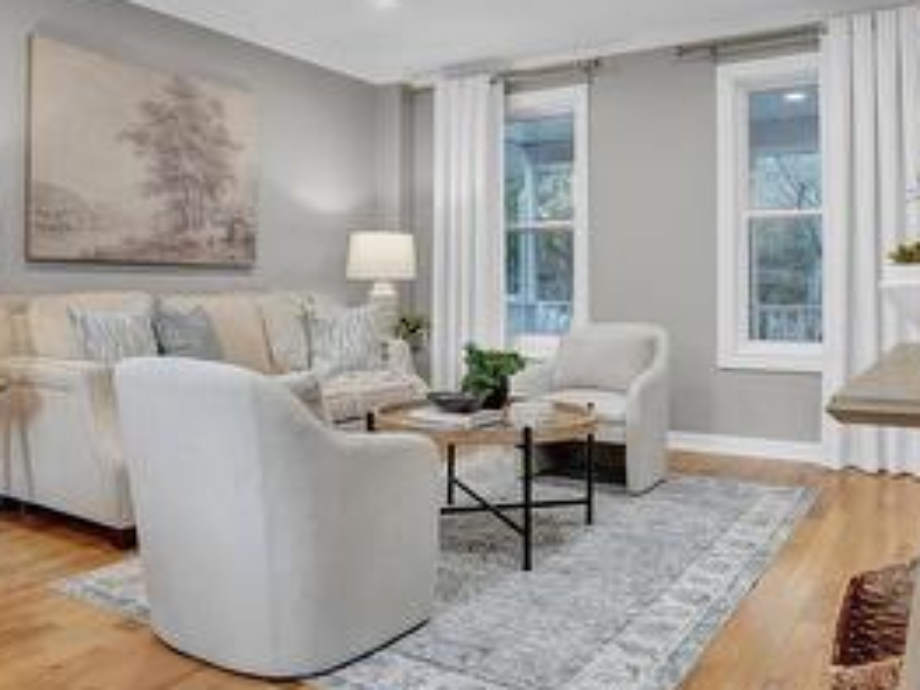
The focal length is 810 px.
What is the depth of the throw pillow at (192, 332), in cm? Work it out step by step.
Endpoints: (153, 332), (217, 332)
Actual span ≈ 30.8 cm
Span in pixels = 217 − 153 = 64 px
Depth = focal length × actual span / span in pixels = 810 × 30.8 / 64 = 389.8 cm
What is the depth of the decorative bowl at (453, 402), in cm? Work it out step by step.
Endpoints: (429, 402), (479, 402)
Actual span ≈ 20.2 cm
Span in pixels = 479 − 429 = 50 px
Depth = focal length × actual span / span in pixels = 810 × 20.2 / 50 = 327.2 cm
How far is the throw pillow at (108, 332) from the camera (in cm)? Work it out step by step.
Endpoints: (72, 331), (154, 331)
Actual span ≈ 35.6 cm
Span in pixels = 154 − 72 = 82 px
Depth = focal length × actual span / span in pixels = 810 × 35.6 / 82 = 351.7 cm
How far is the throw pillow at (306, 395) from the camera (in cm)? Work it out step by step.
Endpoints: (275, 375), (329, 422)
Actual span ≈ 19.6 cm
Span in pixels = √((329 − 275)² + (422 − 375)²) = 72 px
Depth = focal length × actual span / span in pixels = 810 × 19.6 / 72 = 220.5 cm
